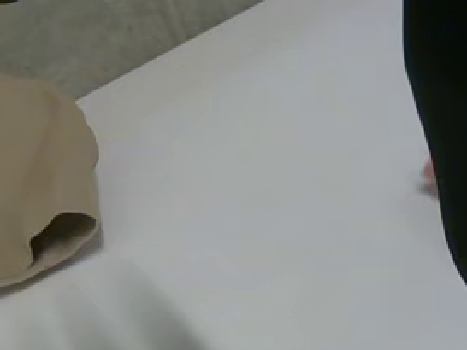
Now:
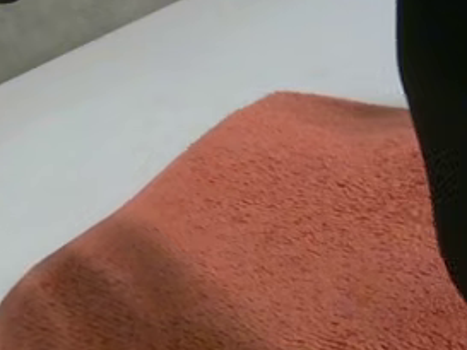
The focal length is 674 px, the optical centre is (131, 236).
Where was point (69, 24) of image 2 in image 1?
out of view
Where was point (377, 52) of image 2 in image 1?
out of view
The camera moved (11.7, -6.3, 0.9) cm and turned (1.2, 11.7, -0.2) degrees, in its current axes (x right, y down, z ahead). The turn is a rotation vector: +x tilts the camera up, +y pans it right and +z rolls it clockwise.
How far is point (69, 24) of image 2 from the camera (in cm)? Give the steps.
Same point in image 1: out of view, so can't triangulate
Estimated depth ≈ 72.2 cm
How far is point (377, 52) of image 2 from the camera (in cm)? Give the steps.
Same point in image 1: out of view, so can't triangulate
Estimated depth ≈ 44.9 cm
